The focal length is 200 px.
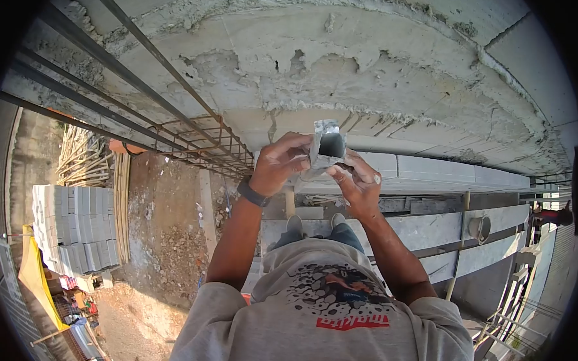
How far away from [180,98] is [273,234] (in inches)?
45.46

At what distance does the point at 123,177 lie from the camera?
10.436 ft

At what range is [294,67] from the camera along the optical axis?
32.1 cm

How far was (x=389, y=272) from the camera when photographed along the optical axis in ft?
1.15

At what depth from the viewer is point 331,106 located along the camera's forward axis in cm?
45.9

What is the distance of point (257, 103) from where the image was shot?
437 millimetres

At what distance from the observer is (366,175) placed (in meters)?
0.31

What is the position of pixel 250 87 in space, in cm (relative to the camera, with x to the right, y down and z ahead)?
(-7.8, -19.1, 36.7)

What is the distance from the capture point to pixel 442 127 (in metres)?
0.46

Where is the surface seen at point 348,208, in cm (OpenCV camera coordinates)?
(10.5, 4.9, 33.4)

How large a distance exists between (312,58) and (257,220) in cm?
32.2

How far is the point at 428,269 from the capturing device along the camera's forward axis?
132.3cm

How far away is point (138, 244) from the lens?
3.06 meters

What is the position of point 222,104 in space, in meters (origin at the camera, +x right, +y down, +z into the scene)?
(-0.161, -0.184, 0.435)

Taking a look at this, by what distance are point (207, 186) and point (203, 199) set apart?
0.07 metres

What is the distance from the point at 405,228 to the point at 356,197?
53.68 inches

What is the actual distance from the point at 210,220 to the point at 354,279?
0.84 meters
